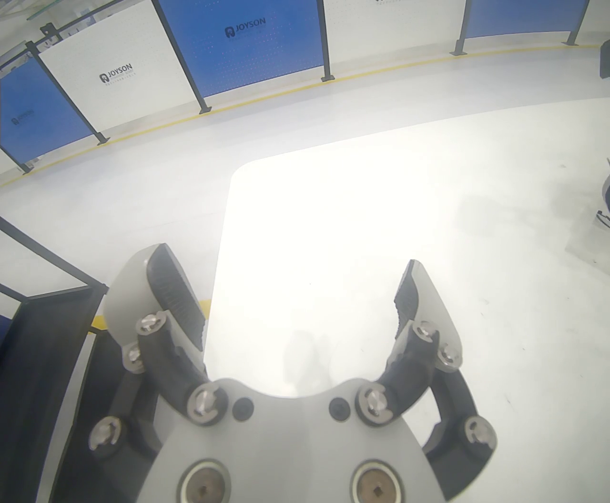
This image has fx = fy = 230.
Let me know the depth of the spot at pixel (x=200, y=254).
4.4 feet
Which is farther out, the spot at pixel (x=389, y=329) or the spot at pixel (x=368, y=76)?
the spot at pixel (x=368, y=76)
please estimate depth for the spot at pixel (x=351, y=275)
0.9 feet
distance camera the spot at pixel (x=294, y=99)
7.6 feet
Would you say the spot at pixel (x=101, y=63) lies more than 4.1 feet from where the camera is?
yes
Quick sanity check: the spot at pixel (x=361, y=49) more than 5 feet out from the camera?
yes
